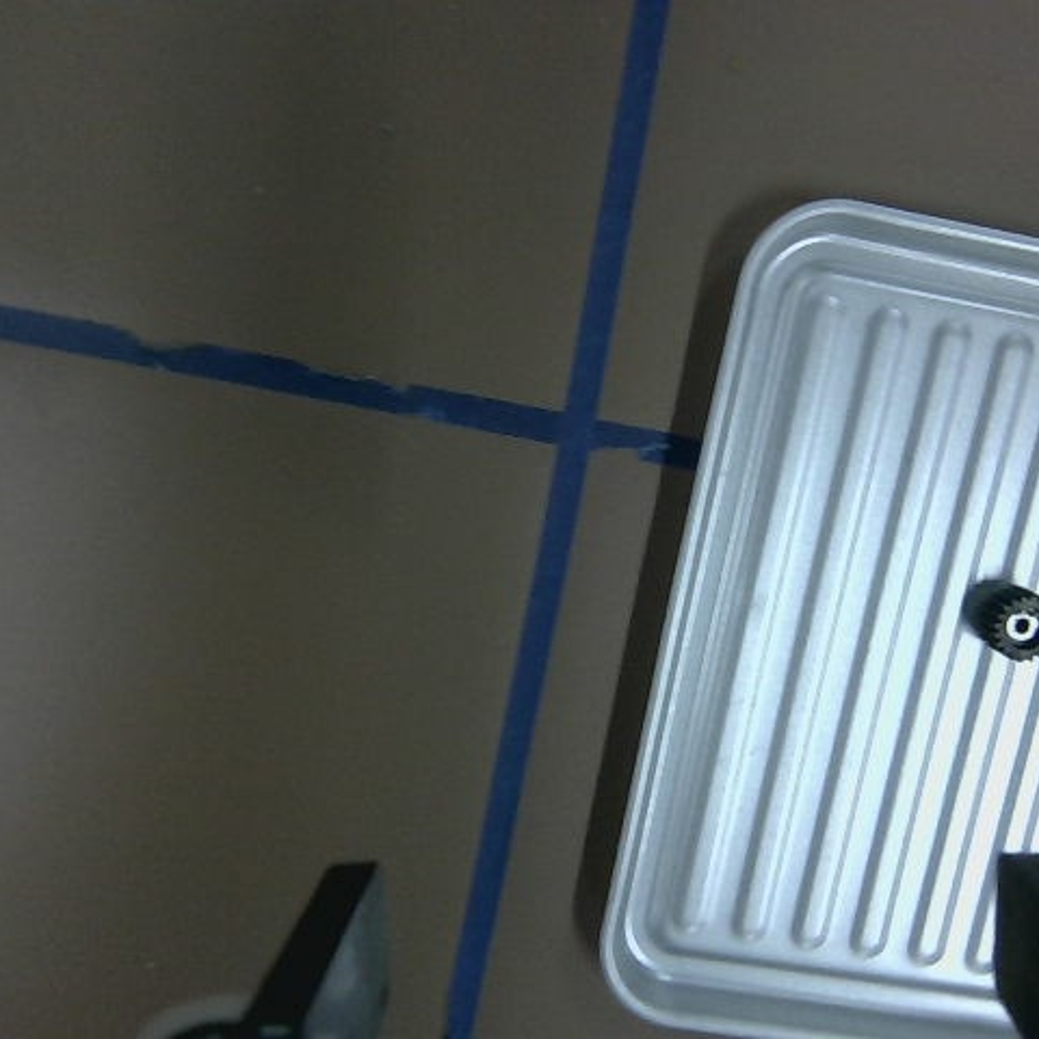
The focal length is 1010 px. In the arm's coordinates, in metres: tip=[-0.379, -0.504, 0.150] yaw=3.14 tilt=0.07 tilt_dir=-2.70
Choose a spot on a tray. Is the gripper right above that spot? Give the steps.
Tray: pixel (957, 405)
Spot straight below the gripper: (615, 665)
Gap right in the image ≈ 0.107 m
Gap up in the image ≈ 0.077 m
Image right, in the arm's axes = (cos(yaw), sin(yaw)) = (cos(3.14), sin(3.14)) = (-1.000, 0.002)
Image up, in the arm's axes = (-sin(yaw), cos(yaw)) = (-0.002, -1.000)
Move = gap right · image right + gap up · image up = 0.107 · (-1.000, 0.002) + 0.077 · (-0.002, -1.000) = (-0.107, -0.077) m
Target = tip + move = (-0.379, -0.504) + (-0.107, -0.077) = (-0.486, -0.581) m
Length of the move = √((-0.107)² + (-0.077)²) = 0.132 m
Lined up (within 0.02 m)? 0.132 ≥ 0.02, so no
